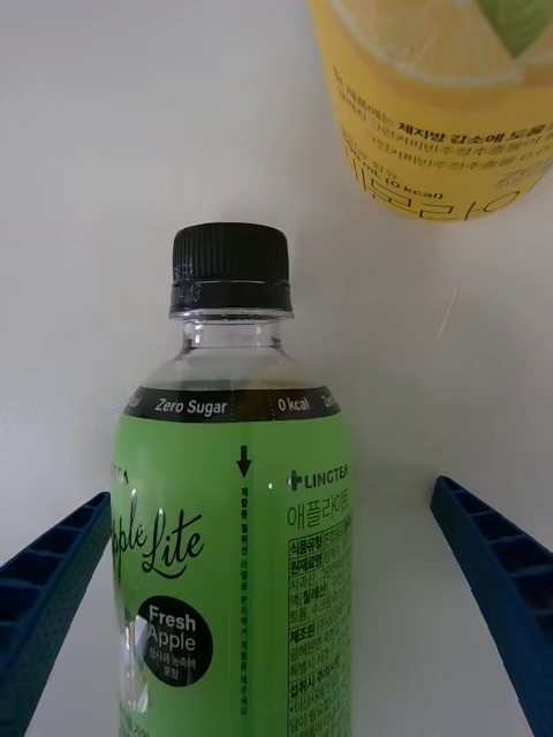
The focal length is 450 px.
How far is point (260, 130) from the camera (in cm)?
14.7
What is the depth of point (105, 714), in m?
0.176
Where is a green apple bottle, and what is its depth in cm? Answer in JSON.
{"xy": [230, 541], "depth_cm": 9.2}
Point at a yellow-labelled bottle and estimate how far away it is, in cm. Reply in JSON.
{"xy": [442, 109], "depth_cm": 6.9}
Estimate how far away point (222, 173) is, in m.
0.151
